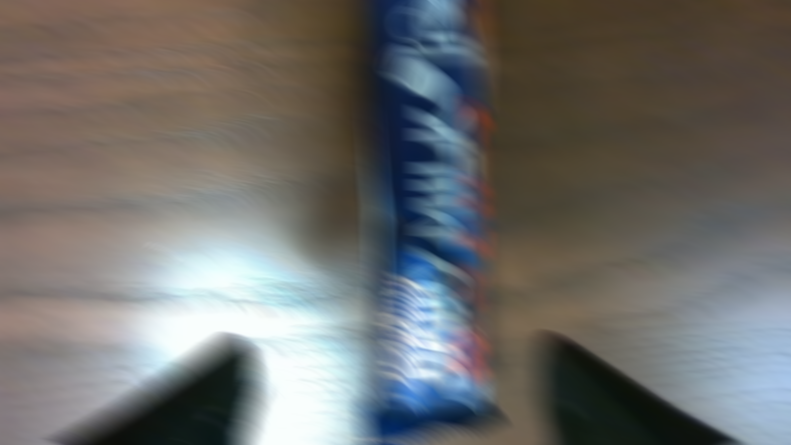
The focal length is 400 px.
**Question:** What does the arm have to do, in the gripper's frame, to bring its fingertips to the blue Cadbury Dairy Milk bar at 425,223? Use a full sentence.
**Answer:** For the tool tip to get to the blue Cadbury Dairy Milk bar at 425,223, move it 0.8cm right, 3.2cm up and 1.4cm forward.

